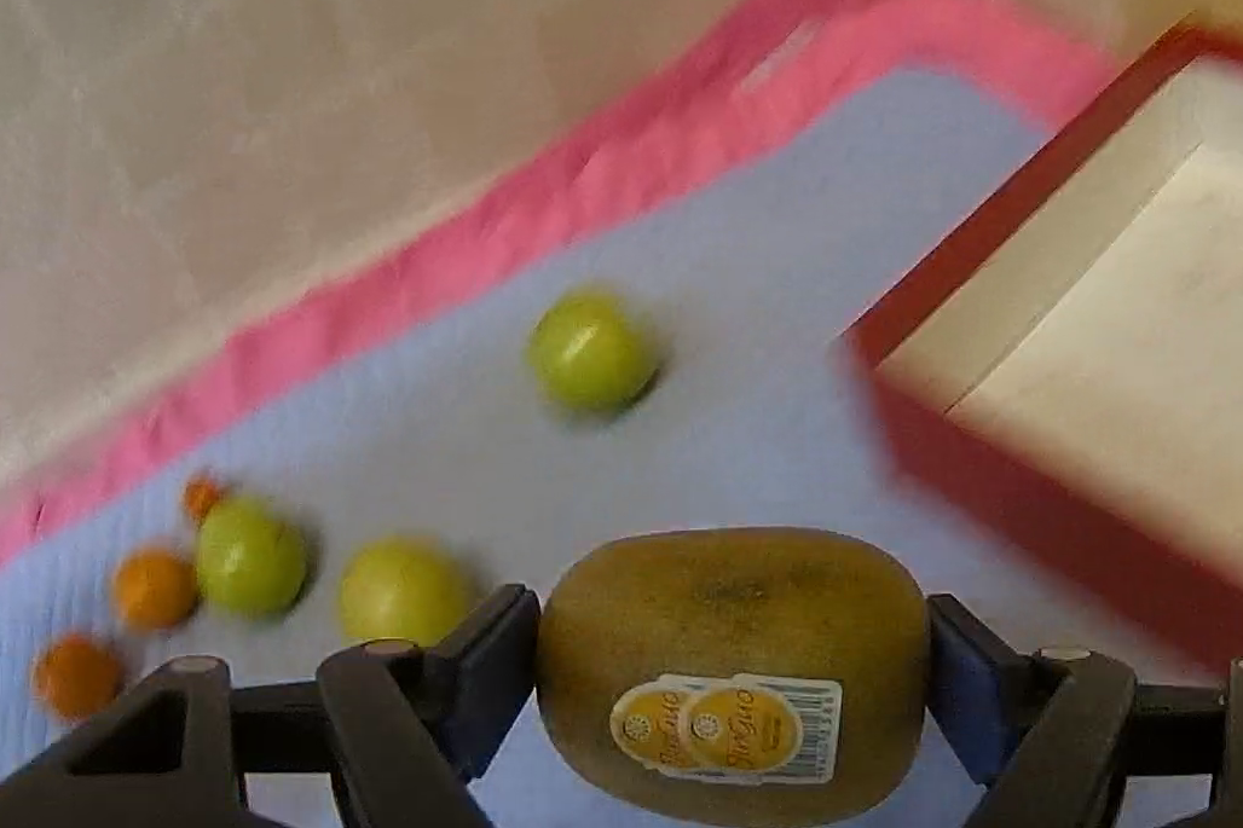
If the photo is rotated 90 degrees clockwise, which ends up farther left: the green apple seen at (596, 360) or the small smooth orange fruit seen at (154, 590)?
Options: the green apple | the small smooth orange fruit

the small smooth orange fruit

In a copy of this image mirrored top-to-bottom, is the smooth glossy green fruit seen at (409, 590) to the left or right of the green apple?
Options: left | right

left

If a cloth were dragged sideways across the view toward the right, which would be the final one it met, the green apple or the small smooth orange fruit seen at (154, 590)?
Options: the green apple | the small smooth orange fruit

the green apple

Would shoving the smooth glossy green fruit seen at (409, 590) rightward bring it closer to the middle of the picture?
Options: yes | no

yes

